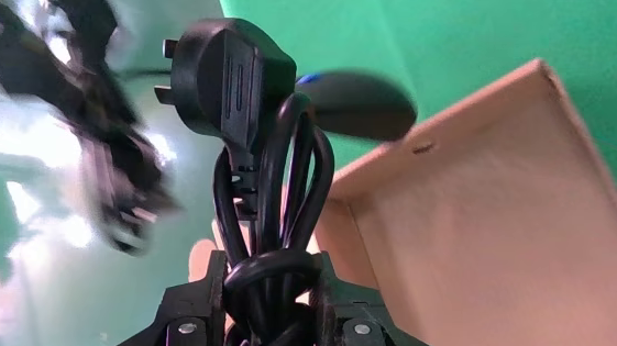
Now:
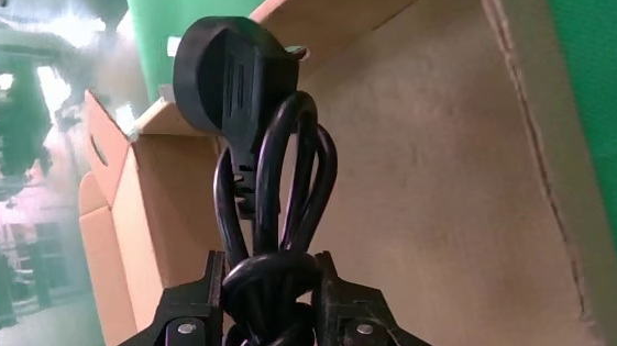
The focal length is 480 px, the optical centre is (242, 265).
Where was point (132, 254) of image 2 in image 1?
hidden
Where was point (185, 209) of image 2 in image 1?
hidden
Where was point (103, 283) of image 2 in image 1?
out of view
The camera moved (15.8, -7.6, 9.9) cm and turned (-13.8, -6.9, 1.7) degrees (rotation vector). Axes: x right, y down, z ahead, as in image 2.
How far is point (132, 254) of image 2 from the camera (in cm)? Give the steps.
In image 1: hidden, so can't triangulate
Depth ≈ 40.6 cm
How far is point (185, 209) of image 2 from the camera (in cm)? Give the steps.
In image 1: hidden, so can't triangulate
Depth ≈ 27.9 cm
